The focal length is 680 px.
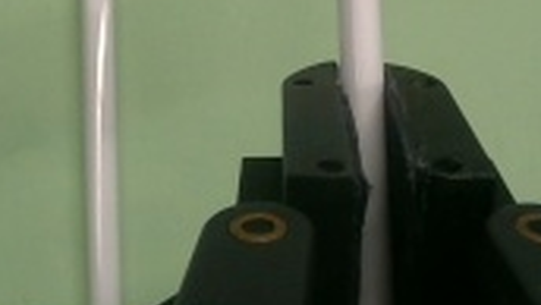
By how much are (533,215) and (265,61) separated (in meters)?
0.112

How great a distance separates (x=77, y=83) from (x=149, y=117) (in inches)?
0.72

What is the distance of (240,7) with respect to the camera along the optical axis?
7.07 inches

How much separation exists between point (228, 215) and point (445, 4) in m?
0.156

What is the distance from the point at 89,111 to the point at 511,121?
0.128 meters

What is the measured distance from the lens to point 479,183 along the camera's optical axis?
79mm

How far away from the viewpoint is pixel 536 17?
226 millimetres

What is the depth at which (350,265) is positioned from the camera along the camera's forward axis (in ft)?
0.266

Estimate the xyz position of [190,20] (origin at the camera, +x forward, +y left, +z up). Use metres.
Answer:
(0.172, 0.020, 0.034)

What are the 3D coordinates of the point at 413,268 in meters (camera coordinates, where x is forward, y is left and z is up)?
(0.083, -0.017, -0.014)

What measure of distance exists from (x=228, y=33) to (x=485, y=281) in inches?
4.55

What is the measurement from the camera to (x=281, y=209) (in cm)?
7.8

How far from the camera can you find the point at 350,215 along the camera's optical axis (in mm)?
79

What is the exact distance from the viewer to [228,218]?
0.251 ft

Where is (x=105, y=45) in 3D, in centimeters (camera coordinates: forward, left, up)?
(16.1, 3.9, 2.6)

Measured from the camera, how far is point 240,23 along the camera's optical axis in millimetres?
178

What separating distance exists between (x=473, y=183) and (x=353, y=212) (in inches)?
0.56

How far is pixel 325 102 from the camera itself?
97mm
